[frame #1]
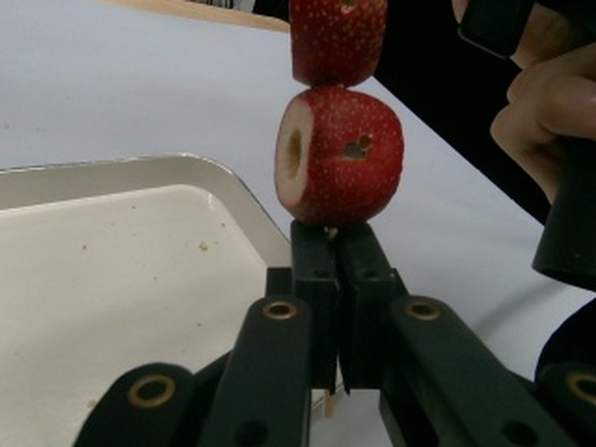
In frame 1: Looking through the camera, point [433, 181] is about 393 millimetres away.
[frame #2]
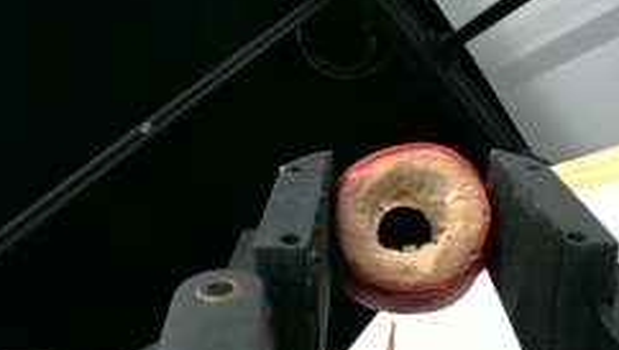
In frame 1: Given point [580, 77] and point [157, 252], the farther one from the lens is point [157, 252].
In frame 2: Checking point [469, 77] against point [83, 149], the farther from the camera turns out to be point [469, 77].
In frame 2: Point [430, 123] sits 1561 millimetres from the camera.
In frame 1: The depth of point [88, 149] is 227 millimetres.
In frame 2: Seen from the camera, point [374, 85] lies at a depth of 1532 millimetres.
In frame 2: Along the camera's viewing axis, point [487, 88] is 1457 millimetres out.
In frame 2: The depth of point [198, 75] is 1349 millimetres.
